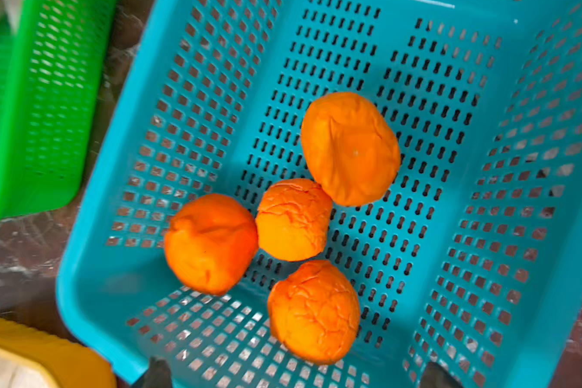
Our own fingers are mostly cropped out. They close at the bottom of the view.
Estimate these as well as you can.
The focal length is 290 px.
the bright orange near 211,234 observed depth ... 20.7 cm
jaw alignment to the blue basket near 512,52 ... 16.8 cm to the right, then 8.7 cm up
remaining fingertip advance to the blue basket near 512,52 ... 19.1 cm
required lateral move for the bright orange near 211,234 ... left
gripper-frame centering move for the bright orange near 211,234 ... 5.9 cm to the left, then 2.1 cm down
